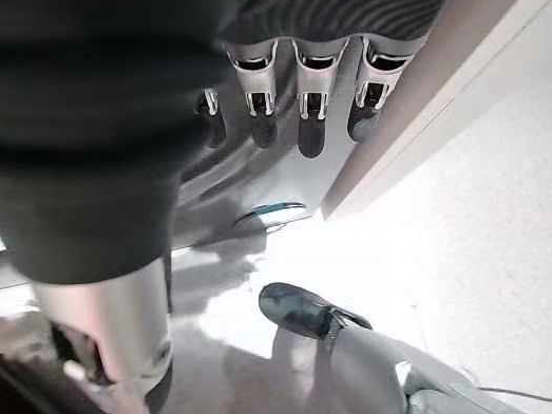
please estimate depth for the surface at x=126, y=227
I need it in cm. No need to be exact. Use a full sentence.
The distance from the camera to the surface at x=126, y=227 is 7 centimeters.

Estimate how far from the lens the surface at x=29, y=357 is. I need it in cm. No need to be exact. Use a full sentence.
From the lens, the surface at x=29, y=357 is about 51 centimeters away.

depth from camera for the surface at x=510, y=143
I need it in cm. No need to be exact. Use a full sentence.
From where the picture was taken, the surface at x=510, y=143 is about 73 centimeters away.

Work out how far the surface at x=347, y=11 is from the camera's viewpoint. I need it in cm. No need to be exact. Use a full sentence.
The estimated depth of the surface at x=347, y=11 from the camera is 8 centimeters.

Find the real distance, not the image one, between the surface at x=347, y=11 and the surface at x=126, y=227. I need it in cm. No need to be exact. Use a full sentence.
The real-world distance between the surface at x=347, y=11 and the surface at x=126, y=227 is approximately 7 centimeters.

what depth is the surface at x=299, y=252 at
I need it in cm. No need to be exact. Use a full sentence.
From the lens, the surface at x=299, y=252 is about 61 centimeters away.

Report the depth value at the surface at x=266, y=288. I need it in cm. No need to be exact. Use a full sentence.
From where the picture was taken, the surface at x=266, y=288 is about 57 centimeters away.

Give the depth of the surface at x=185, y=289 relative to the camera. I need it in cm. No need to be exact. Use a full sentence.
The distance between the camera and the surface at x=185, y=289 comes out to 57 centimeters.

